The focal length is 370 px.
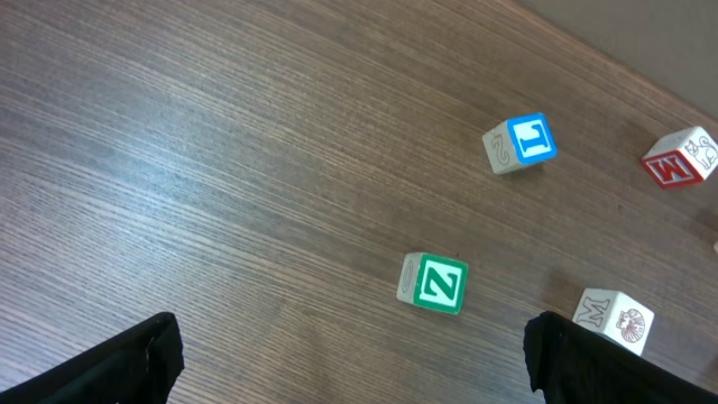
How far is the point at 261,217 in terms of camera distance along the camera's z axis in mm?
228

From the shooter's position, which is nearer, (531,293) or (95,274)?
(95,274)

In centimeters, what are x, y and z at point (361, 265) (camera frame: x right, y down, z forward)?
(0.1, 4.0, 23.4)

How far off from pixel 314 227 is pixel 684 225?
0.967 feet

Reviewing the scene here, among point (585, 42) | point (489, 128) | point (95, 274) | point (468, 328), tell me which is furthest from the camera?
point (585, 42)

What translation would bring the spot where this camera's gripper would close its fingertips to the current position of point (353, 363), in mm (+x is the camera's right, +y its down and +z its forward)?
(-3, 64, 128)

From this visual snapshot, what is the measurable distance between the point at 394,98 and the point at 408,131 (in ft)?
0.088

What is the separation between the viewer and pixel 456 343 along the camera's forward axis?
237mm

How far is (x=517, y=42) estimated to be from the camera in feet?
0.950

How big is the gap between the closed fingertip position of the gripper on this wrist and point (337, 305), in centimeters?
13.6

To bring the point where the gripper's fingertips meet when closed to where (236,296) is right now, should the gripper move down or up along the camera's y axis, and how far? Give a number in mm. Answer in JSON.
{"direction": "down", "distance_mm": 22}

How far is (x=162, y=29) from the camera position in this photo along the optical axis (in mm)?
237

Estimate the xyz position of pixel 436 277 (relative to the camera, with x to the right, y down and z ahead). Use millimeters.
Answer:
(44, 43, 209)

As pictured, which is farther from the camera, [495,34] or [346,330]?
[495,34]

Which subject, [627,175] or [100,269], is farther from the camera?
[627,175]

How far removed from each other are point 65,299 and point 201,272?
7.2 centimetres

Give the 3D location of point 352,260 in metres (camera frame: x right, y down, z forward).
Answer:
(-0.005, 0.037, 0.234)

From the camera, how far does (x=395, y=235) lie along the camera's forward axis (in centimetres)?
24.2

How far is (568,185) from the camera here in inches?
10.82

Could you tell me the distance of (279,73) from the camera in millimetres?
247

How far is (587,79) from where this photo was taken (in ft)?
0.971

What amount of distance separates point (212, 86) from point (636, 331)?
0.314 m

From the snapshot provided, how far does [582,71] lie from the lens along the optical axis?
0.297 m

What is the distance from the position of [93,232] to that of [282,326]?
12.1cm

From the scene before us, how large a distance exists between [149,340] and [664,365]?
33.7cm

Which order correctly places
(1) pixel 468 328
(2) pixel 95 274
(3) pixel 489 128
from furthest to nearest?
(3) pixel 489 128, (1) pixel 468 328, (2) pixel 95 274

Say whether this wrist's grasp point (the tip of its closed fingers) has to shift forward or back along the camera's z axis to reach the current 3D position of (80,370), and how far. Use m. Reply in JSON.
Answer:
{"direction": "back", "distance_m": 0.031}
